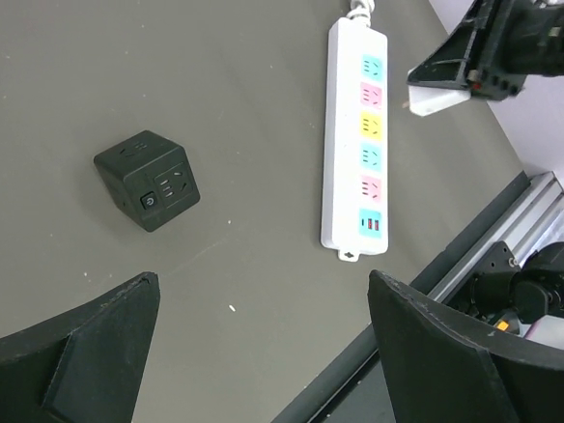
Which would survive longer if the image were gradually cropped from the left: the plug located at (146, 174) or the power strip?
the power strip

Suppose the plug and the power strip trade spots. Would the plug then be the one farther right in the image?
yes

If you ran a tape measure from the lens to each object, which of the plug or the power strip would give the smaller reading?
the plug

